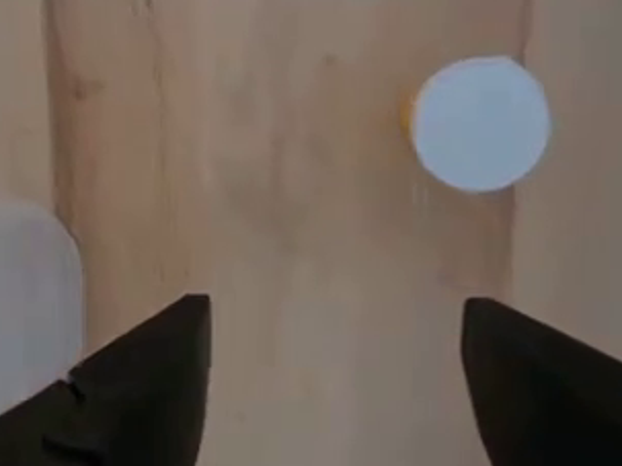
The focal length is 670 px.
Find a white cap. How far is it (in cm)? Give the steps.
Pixel: (479, 122)
Opposite edges: (409, 125), (549, 125)
Span in the image = 549 - 409 = 140 px
Real span ≈ 2.7 cm
Depth = focal length × real span / span in the image = 670 × 2.7 / 140 = 12.9 cm
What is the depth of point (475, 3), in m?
0.186
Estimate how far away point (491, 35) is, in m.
0.187
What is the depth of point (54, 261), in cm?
20.7
